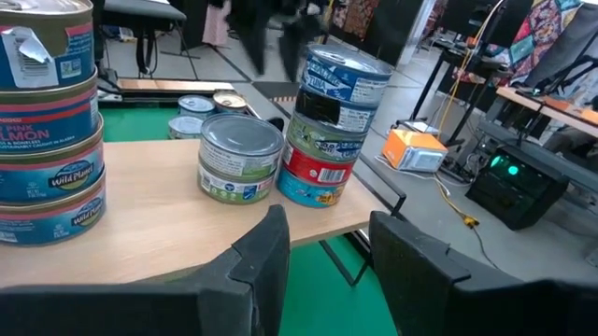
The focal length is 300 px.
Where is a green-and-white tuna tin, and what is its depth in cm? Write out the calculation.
Position in the image: (244, 140)
Endpoints: (203, 139), (278, 156)
Size in the image = √((278 - 203)² + (156 - 139)²) = 77 px
Actual size ≈ 7.5 cm
Depth = focal length × actual size / size in the image = 300 × 7.5 / 77 = 29.2 cm
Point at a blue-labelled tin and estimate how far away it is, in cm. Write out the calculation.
Position in the image: (312, 195)
Endpoints: (277, 182), (339, 197)
Size in the image = √((339 - 277)² + (197 - 182)²) = 64 px
Actual size ≈ 7.4 cm
Depth = focal length × actual size / size in the image = 300 × 7.4 / 64 = 34.7 cm
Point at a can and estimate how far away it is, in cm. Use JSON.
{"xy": [47, 28], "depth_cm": 15.7}
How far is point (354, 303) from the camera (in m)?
0.433
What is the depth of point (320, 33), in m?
0.427
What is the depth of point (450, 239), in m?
2.183
